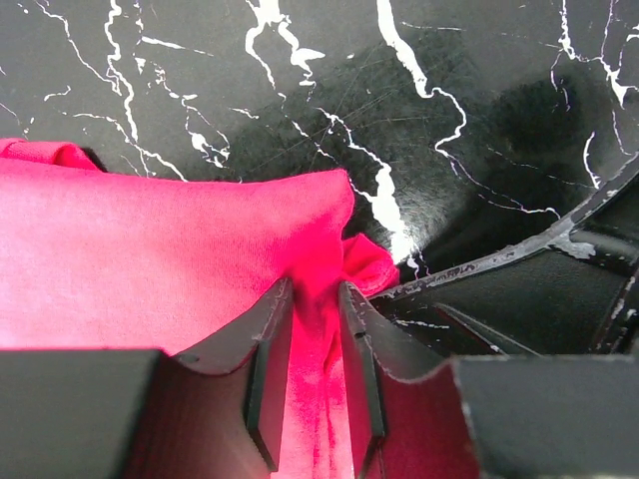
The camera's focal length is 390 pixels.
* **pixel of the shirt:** (150, 259)
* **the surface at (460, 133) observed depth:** 6 inches
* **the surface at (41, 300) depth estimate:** 6 inches
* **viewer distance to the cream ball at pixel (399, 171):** Cream ball not found
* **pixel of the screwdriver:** Can't see any screwdriver
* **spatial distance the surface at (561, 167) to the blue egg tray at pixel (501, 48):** No blue egg tray in this image
